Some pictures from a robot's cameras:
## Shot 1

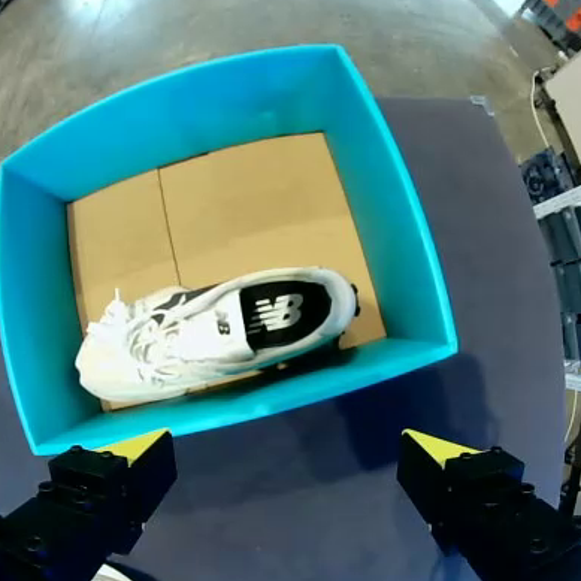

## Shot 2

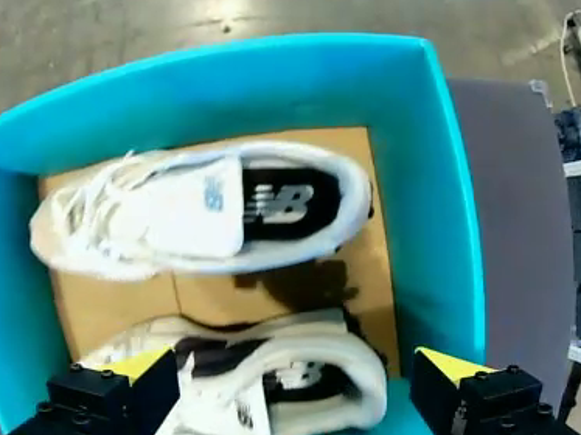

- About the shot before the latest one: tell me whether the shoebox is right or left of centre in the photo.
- Left.
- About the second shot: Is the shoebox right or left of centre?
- Right.
